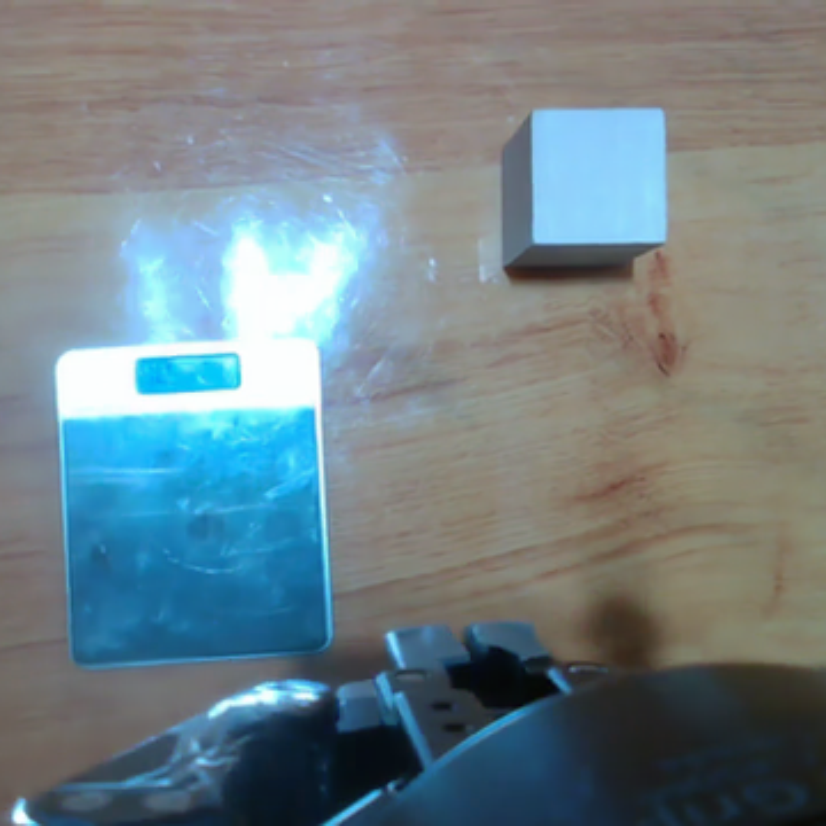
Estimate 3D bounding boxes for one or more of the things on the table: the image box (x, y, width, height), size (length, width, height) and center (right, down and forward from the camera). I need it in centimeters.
- white cube: [502, 108, 166, 160]; [5.4, 5.4, 5.0]; [6.2, -8.3, 41.8] cm

